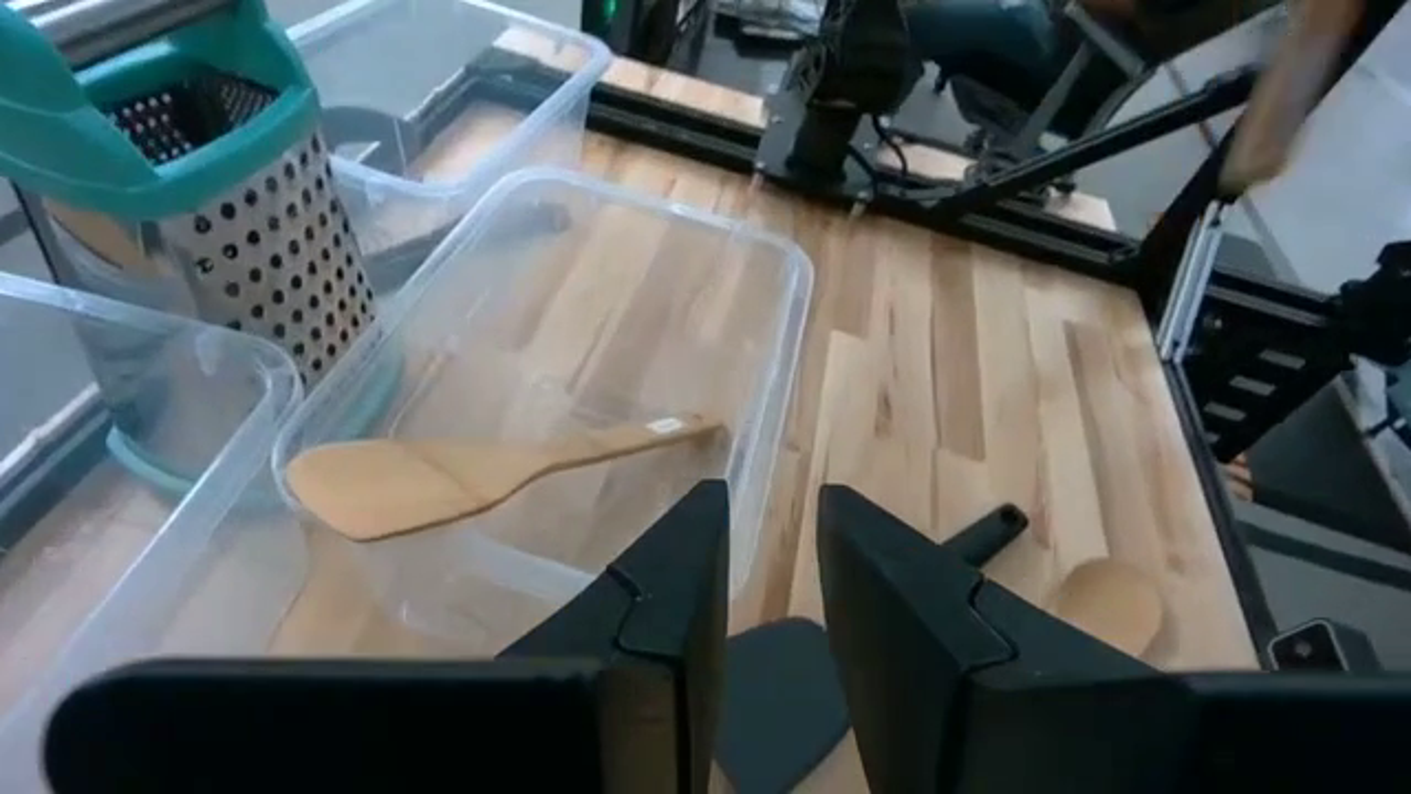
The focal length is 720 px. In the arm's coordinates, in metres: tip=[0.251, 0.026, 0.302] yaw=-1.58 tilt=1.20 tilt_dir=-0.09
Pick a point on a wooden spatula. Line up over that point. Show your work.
Wooden spatula: pixel (475, 473)
Spot straight below the gripper: below the picture
Error right in the picture ≈ -0.080 m
Error up in the picture ≈ 0.135 m
Picture right, in the arm's axes = (cos(yaw), sin(yaw)) = (cos(-1.58), sin(-1.58)) = (-0.009, -1.000)
Picture up, in the arm's axes = (-sin(yaw), cos(yaw)) = (1.000, -0.009)
Move = error right × picture right + error up × picture up = -0.080 × (-0.009, -1.000) + 0.135 × (1.000, -0.009) = (0.136, 0.079) m
Target = tip + move = (0.251, 0.026) + (0.136, 0.079) = (0.387, 0.105) m
Distance to move = √(0.136² + 0.079²) = 0.157 m
Lined up to begin with (within 0.02 m)? 0.157 ≥ 0.02, so no
